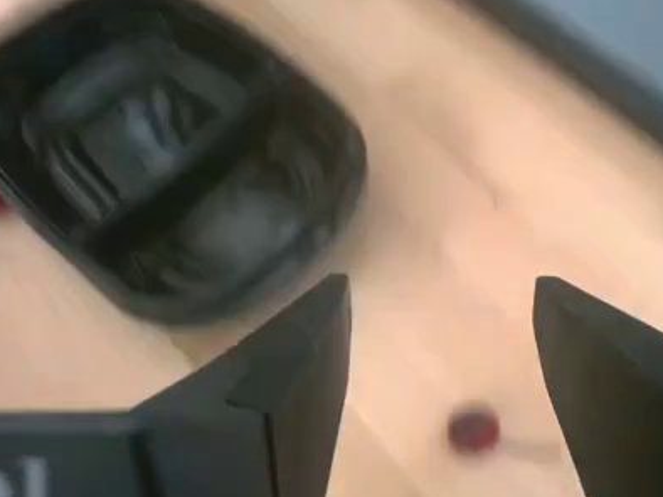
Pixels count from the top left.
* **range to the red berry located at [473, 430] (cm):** 26.3
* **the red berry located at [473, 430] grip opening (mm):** 24
